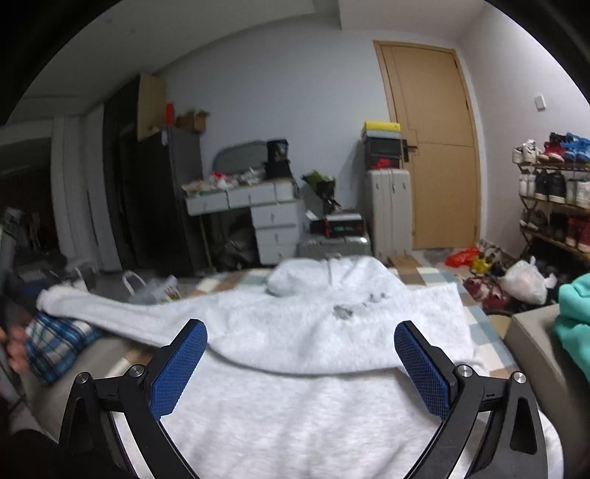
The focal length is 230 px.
<question>Compute the norm of the vector from the checked bed cover at pixel [476, 317] to the dark cabinet at pixel [159, 192]. Use a full sentence.</question>
<answer>distance from the checked bed cover at pixel [476, 317] to the dark cabinet at pixel [159, 192] is roughly 215 cm</answer>
<question>whether the checked bed cover at pixel [476, 317] is farther from the viewer than the dark cabinet at pixel [159, 192]</question>
<answer>no</answer>
<question>What's the depth to pixel [478, 272]? Tell me briefly.</question>
<answer>Pixel [478, 272] lies at roughly 122 cm from the camera.</answer>
<question>between the white drawer desk at pixel [273, 217] and the large pale grey hoodie at pixel [313, 332] which is further from camera
Use a full sentence.</question>
<answer>As for the white drawer desk at pixel [273, 217] and the large pale grey hoodie at pixel [313, 332], the farther away is the white drawer desk.</answer>
<question>I'd like the distance from the camera to the wooden door at pixel [435, 147]. Use a full sentence.</question>
<answer>The range from the camera to the wooden door at pixel [435, 147] is 163 cm.</answer>
<question>Work out whether pixel [325, 244] or pixel [447, 139] is the more distant one. Use a full sentence.</question>
<answer>Between pixel [325, 244] and pixel [447, 139], the object deeper in the scene is pixel [447, 139].</answer>
